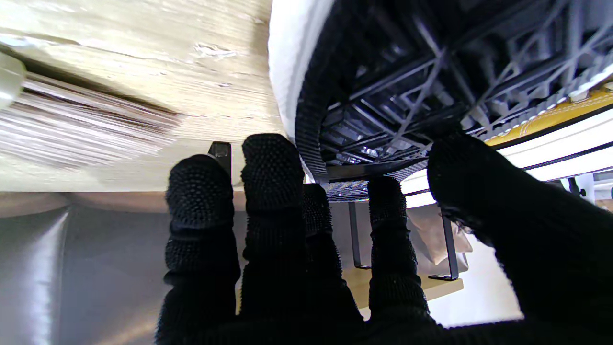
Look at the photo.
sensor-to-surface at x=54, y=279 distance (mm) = 349
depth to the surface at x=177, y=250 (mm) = 81
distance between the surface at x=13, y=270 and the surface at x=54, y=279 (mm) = 46
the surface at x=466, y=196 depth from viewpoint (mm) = 71
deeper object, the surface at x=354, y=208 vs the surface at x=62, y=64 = surface at x=354, y=208
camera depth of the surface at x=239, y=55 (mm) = 111
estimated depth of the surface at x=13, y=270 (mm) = 333
